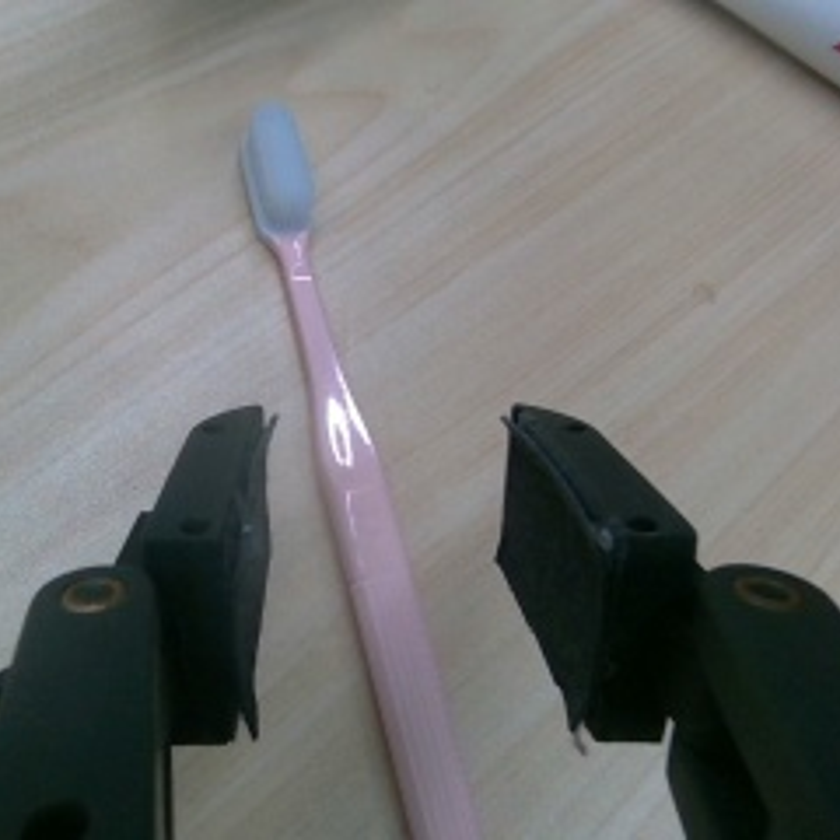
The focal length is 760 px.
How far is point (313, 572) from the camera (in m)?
0.150
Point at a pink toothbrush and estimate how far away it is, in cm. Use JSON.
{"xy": [344, 442], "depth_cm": 15.8}
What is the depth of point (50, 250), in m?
0.159
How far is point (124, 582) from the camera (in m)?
0.073
